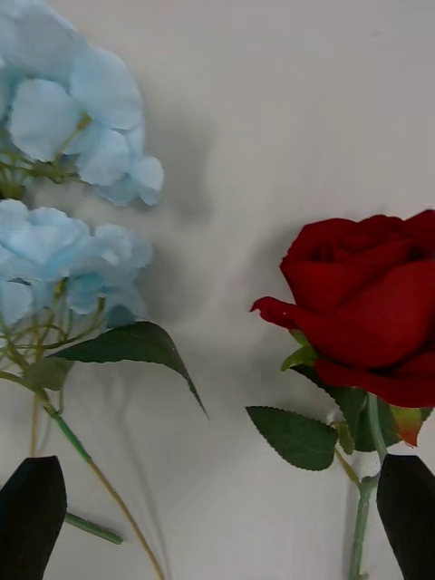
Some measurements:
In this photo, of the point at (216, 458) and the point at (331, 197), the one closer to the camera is the point at (331, 197).
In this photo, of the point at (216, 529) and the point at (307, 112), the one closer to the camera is the point at (307, 112).
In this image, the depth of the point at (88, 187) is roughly 0.218 m.
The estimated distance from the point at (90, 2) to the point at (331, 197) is 0.176 m.
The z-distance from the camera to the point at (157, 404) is 0.228 m.
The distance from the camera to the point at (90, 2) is 0.201 m.
